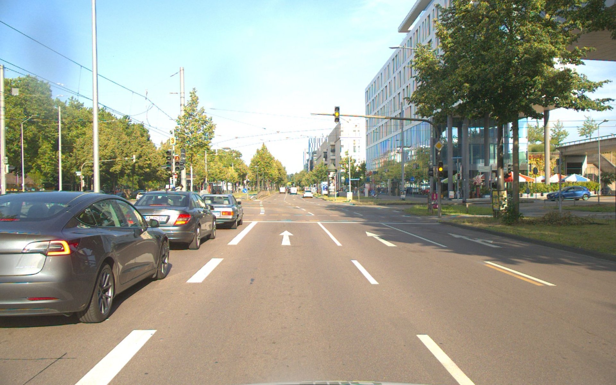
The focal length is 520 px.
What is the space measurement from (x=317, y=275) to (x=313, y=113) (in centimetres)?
1967

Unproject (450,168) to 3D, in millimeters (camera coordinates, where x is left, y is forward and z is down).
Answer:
(-17321, 65308, -2449)

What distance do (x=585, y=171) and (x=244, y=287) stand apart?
8181cm

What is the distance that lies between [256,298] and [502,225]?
16477 mm

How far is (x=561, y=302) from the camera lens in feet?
23.9

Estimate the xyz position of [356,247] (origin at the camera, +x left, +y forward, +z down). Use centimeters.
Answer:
(-119, 1415, 151)

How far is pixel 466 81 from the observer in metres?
21.5

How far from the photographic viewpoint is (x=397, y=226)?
2220cm

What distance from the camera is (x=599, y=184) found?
63725mm

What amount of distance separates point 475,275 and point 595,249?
5.30 metres

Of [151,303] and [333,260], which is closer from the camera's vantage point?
[151,303]

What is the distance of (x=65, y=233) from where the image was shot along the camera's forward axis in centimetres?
542

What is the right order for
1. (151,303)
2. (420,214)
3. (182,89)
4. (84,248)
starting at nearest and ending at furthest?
(84,248)
(151,303)
(420,214)
(182,89)

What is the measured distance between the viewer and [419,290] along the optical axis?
8.06 meters

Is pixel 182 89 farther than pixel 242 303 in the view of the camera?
Yes

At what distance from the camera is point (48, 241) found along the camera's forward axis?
521 centimetres

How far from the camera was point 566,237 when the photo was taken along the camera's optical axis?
15.8 m

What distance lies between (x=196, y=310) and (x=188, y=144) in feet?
83.2

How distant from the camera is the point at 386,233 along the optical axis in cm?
1874

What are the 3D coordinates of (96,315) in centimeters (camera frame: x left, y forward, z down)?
(233, 555, 129)

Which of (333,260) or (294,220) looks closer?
(333,260)

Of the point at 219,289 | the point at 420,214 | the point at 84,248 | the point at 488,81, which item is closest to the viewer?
the point at 84,248

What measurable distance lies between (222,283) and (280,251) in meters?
4.46
